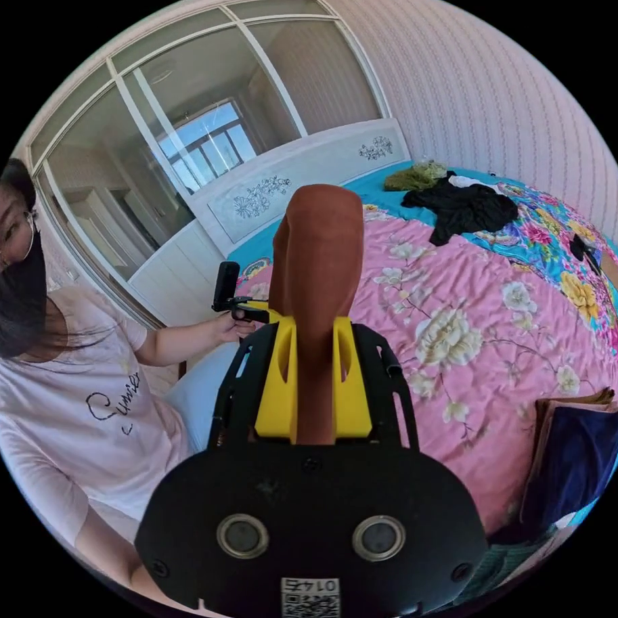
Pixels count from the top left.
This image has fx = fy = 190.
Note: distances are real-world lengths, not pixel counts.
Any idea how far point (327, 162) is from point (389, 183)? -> Roughly 2 feet
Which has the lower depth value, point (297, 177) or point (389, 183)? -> Point (389, 183)
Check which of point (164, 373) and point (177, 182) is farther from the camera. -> Point (164, 373)
